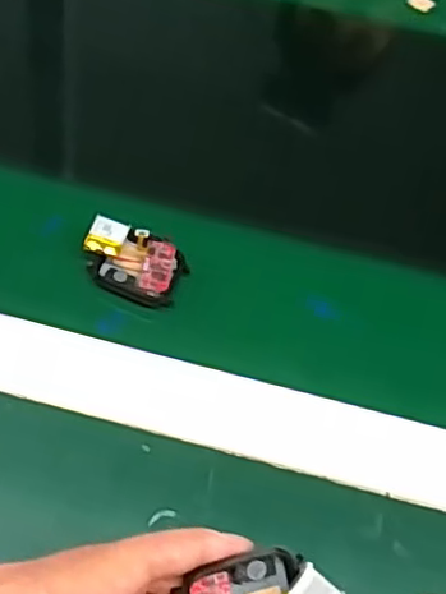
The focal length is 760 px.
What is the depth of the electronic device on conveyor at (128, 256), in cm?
40.2
